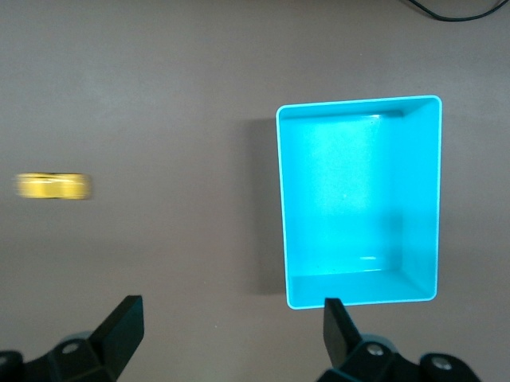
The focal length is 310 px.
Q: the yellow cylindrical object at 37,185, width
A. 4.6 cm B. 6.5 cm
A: A
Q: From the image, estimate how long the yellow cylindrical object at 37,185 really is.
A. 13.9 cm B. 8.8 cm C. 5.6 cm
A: A
